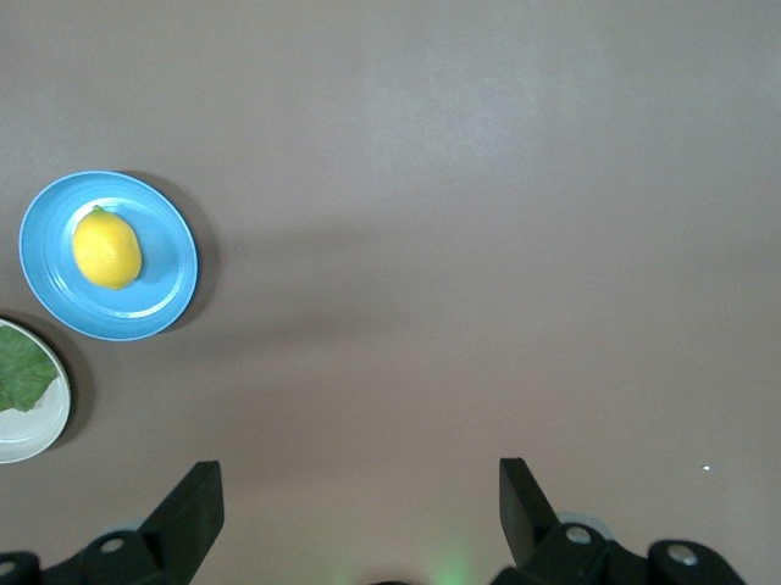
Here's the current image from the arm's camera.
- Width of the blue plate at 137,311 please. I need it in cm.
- Looks like 20.0 cm.
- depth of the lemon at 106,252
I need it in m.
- I'd estimate 0.498 m.
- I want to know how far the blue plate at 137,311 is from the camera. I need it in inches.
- 22.3 in or so.
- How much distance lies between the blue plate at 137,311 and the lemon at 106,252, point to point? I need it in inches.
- That's roughly 3.7 in.
